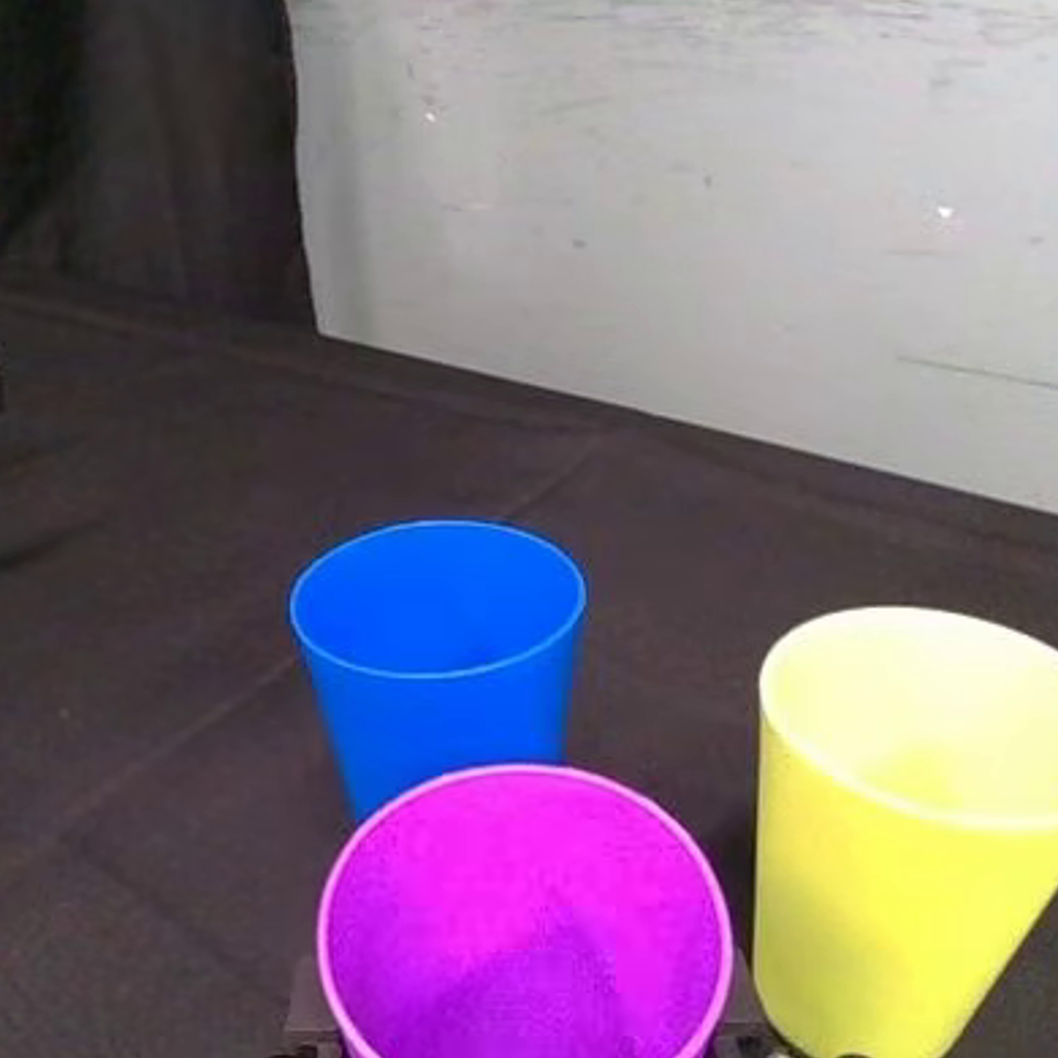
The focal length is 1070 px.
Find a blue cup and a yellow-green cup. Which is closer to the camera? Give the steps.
Blue cup: at (438, 625), depth ≈ 26.8 cm
Yellow-green cup: at (945, 755), depth ≈ 22.3 cm
Comparison: 22.3 < 26.8
Answer: yellow-green cup
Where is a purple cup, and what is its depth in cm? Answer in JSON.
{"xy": [524, 929], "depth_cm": 18.6}
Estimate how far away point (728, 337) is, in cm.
74.9
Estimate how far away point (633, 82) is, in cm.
70.9
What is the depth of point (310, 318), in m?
0.876
